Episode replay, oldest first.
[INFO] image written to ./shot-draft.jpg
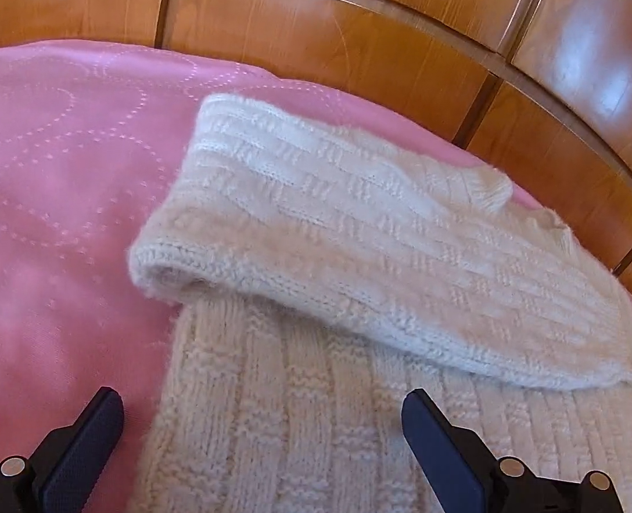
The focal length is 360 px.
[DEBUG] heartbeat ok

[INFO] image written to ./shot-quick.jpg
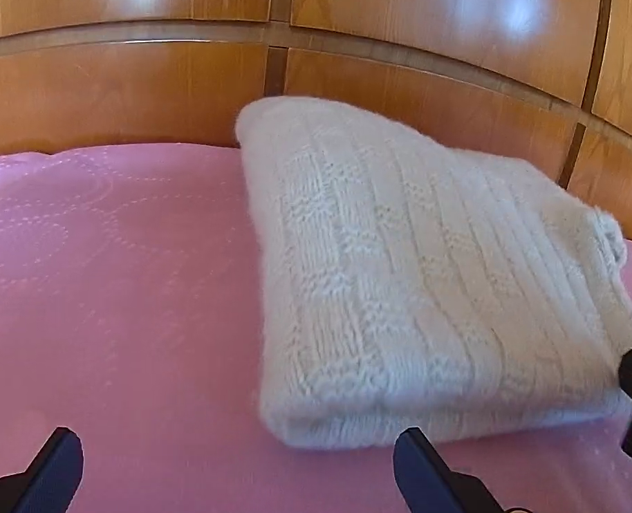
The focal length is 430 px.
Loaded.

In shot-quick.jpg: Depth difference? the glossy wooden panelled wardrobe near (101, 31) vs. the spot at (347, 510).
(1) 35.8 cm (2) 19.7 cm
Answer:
2
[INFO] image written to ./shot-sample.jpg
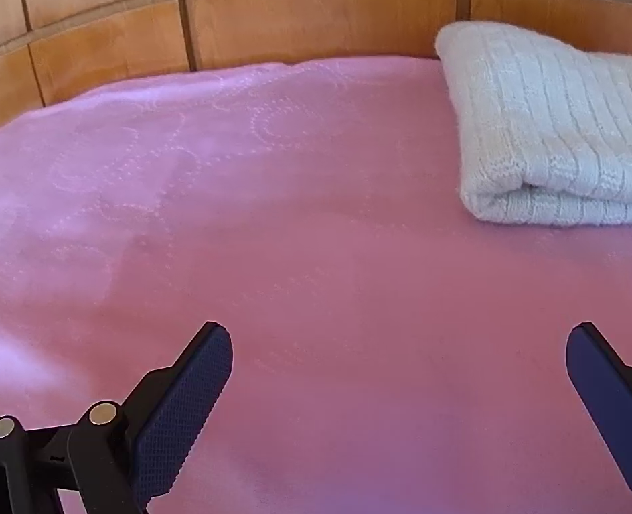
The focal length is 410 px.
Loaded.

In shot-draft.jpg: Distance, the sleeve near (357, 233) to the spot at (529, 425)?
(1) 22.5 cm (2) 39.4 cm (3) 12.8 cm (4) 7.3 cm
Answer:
3
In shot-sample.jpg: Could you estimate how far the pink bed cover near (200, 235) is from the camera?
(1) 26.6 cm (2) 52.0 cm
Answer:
1
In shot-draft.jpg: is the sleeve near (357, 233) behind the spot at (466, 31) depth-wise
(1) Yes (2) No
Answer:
2
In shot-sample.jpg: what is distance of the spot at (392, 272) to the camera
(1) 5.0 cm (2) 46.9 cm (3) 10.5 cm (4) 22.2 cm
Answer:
4
